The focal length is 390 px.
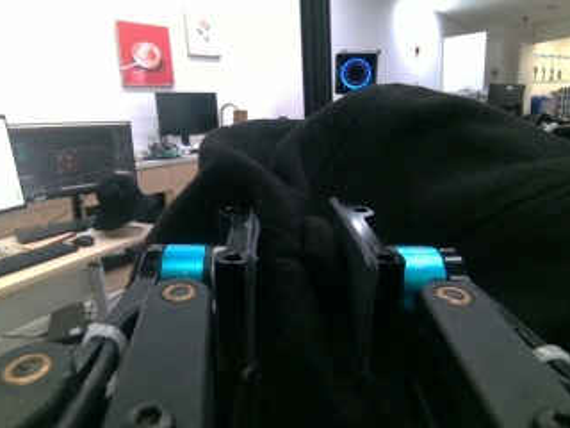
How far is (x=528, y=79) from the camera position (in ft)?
18.835

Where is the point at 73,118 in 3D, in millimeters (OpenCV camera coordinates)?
(-1529, -691, 2663)

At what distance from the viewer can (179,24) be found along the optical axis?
10.414 ft

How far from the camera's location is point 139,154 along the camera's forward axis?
2794mm

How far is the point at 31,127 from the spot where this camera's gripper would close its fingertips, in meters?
1.767

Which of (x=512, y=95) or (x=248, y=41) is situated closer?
(x=512, y=95)

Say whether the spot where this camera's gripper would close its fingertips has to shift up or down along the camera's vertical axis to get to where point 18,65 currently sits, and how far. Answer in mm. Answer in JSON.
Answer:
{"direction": "up", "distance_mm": 987}

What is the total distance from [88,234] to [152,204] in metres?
0.304

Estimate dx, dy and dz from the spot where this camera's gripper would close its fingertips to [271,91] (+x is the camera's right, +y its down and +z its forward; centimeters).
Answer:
(-14.7, -128.0, 390.8)

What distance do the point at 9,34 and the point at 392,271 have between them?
3103mm

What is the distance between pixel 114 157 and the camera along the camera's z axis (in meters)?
1.778

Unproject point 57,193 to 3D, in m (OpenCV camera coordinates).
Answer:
(-0.993, -0.090, 1.604)

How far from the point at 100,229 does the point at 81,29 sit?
6.050ft

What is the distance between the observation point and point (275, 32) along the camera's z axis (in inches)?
156.02

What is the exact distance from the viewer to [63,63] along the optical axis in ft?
8.426

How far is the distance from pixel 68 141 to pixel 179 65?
186.9 cm

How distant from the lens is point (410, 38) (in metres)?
5.718

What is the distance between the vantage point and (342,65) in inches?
46.61

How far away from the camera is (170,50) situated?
3.149 m

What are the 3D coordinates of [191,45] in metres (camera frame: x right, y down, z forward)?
(-0.814, -1.462, 3.276)

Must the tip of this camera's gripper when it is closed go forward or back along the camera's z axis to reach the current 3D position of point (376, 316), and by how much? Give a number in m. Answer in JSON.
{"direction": "back", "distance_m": 0.035}

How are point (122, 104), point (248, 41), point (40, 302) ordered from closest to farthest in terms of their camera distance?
1. point (40, 302)
2. point (122, 104)
3. point (248, 41)

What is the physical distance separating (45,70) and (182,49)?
114.1 cm

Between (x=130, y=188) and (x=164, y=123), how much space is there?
67.62 inches

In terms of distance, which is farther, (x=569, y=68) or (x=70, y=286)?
(x=569, y=68)

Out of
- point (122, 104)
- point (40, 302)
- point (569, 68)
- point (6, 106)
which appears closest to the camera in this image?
point (40, 302)

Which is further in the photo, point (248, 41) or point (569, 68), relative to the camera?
point (569, 68)
